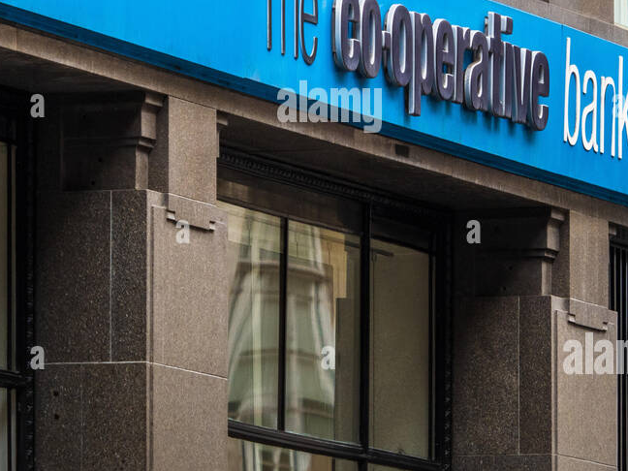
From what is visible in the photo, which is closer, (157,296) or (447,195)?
(157,296)

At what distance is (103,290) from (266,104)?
82.3 inches

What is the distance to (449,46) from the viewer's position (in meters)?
21.8

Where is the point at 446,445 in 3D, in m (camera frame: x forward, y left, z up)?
(23.04, -1.08, -1.70)

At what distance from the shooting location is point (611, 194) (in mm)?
23581

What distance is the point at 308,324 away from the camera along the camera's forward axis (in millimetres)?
21874

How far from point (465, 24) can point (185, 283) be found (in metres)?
4.26

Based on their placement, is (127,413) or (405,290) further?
(405,290)

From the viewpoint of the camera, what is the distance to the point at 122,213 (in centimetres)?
1882

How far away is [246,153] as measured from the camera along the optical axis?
68.7 ft

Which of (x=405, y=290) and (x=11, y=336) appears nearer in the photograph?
(x=11, y=336)

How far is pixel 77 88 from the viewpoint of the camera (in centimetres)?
1888

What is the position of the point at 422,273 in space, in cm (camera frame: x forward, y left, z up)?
(2316, -88, -31)

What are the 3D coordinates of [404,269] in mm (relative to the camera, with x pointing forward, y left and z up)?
(22983, -736, -279)

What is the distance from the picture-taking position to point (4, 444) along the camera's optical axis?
19.0m

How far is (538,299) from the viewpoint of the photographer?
22859 mm

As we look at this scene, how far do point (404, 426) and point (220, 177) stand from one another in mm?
3184

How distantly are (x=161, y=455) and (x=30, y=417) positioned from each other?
3.39 feet

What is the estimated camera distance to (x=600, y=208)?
929 inches

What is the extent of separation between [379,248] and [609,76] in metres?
2.64

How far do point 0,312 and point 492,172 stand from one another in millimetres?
5021
